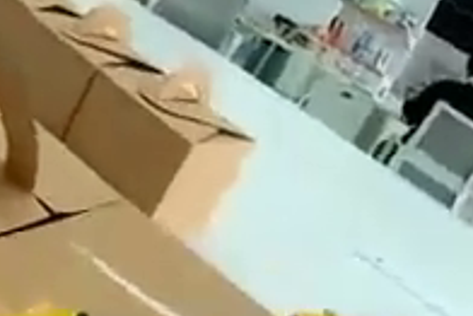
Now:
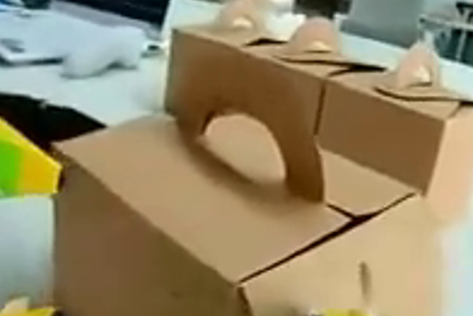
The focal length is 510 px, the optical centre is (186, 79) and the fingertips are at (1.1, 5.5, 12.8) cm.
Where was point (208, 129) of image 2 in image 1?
out of view
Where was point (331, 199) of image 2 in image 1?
[40, 192]
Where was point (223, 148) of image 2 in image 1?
out of view
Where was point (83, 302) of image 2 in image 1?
out of view
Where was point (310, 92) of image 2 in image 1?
[79, 76]
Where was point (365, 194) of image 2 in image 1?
[74, 194]
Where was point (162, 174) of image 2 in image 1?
out of view
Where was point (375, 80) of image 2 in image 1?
[142, 84]
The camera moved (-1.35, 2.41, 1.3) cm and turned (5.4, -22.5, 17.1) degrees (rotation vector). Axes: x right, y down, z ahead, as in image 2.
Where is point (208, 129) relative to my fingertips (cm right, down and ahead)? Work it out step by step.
Same point in image 1: out of view, so can't triangulate
Depth ≈ 19.2 cm
Right of the camera = (x − centre x) × depth ÷ focal length = (208 − 186) × 19.2 ÷ 510 = 0.8 cm
Down from the camera = (y − centre y) × depth ÷ focal length = (129 − 79) × 19.2 ÷ 510 = 1.9 cm
From the fingertips = (right, down, depth) − fingertips = (0.8, 1.9, 19.2) − (1.1, 5.5, 12.8) = (-0.3, -3.6, 6.4) cm
Is that point where the fingertips would close? no
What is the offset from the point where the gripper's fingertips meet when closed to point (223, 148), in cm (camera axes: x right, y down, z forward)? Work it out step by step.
Same point in image 1: out of view, so can't triangulate
Depth ≈ 17.8 cm
Right of the camera = (x − centre x) × depth ÷ focal length = (223 − 186) × 17.8 ÷ 510 = 1.3 cm
Down from the camera = (y − centre y) × depth ÷ focal length = (148 − 79) × 17.8 ÷ 510 = 2.4 cm
From the fingertips = (right, down, depth) − fingertips = (1.3, 2.4, 17.8) − (1.1, 5.5, 12.8) = (0.2, -3.1, 5.0) cm
Is that point where the fingertips would close? no
